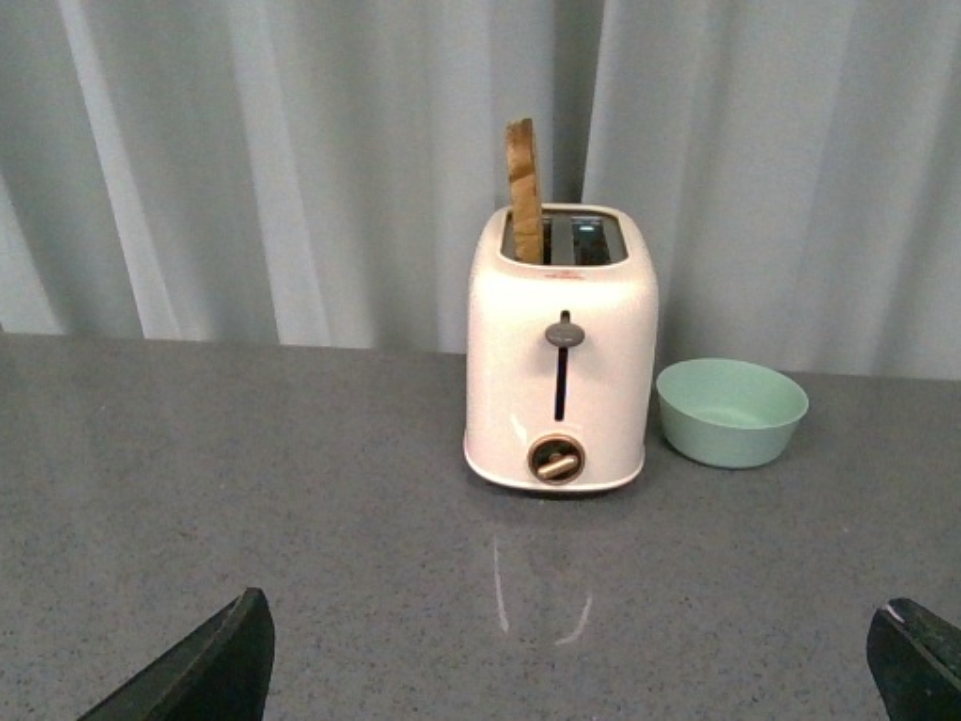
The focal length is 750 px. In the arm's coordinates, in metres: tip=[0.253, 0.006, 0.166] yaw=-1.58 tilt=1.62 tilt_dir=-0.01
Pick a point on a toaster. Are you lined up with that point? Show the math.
Toaster: at (563, 328)
Where the gripper would land if it went straight down: below the picture
Error right in the picture ≈ 0.035 m
Error up in the picture ≈ 0.368 m
Picture right, in the arm's axes = (cos(yaw), sin(yaw)) = (cos(-1.58), sin(-1.58)) = (-0.009, -1.000)
Picture up, in the arm's axes = (-sin(yaw), cos(yaw)) = (1.000, -0.009)
Move = error right × picture right + error up × picture up = 0.035 × (-0.009, -1.000) + 0.368 × (1.000, -0.009) = (0.368, -0.038) m
New position = tip + move = (0.253, 0.006) + (0.368, -0.038) = (0.621, -0.032) m
Distance to move = √(0.368² + (-0.038)²) = 0.370 m
Lined up (within 0.02 m)? 0.370 ≥ 0.02, so no
